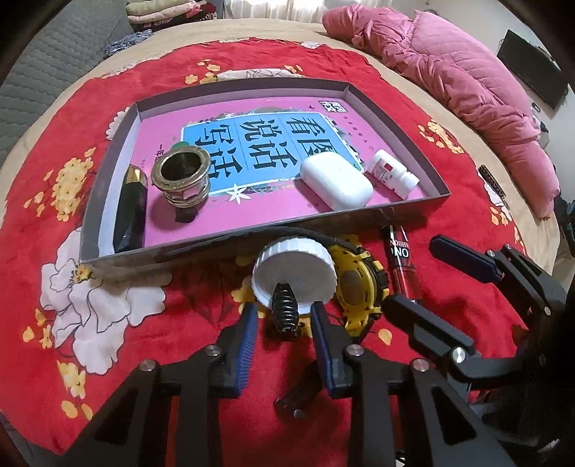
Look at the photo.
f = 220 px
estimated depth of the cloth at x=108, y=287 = 11.8 cm
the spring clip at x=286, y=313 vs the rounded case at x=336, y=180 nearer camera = The spring clip
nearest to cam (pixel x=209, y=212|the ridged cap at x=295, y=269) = The ridged cap at x=295, y=269
